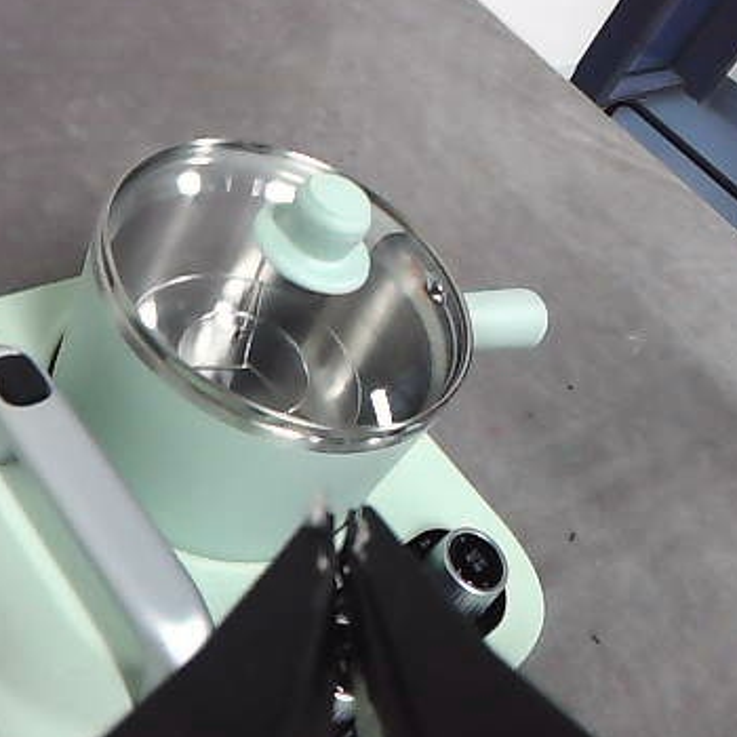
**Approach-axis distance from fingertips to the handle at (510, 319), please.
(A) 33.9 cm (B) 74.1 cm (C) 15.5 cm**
(A)

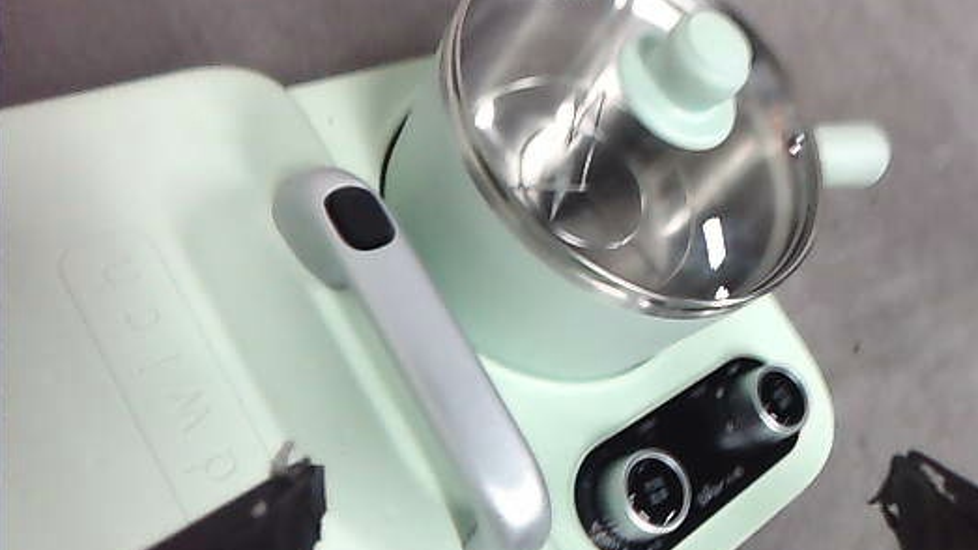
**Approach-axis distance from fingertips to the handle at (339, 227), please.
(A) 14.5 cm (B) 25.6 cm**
(A)

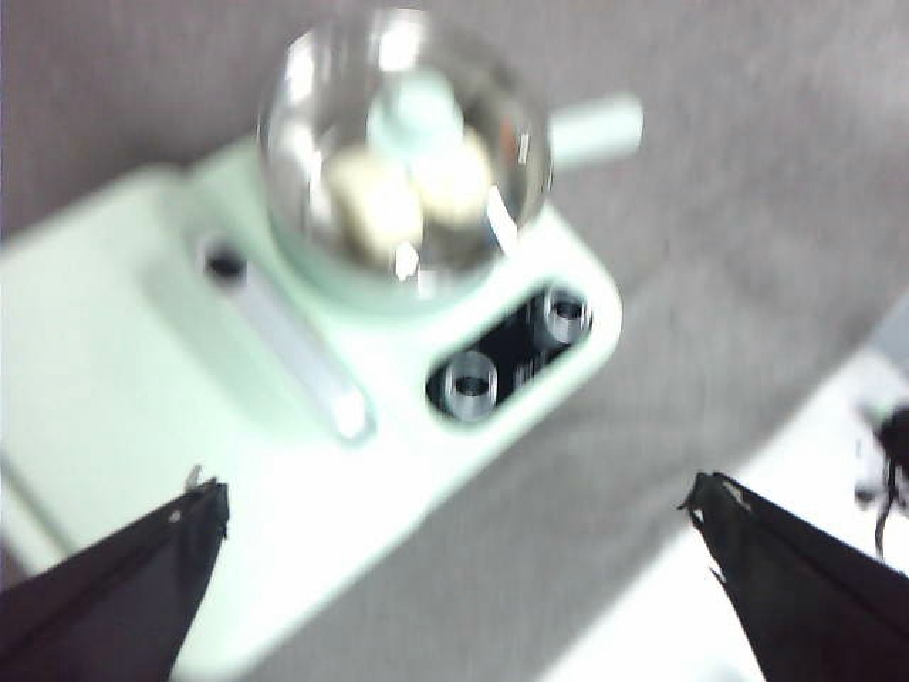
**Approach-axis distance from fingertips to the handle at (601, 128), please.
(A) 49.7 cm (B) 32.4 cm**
(B)

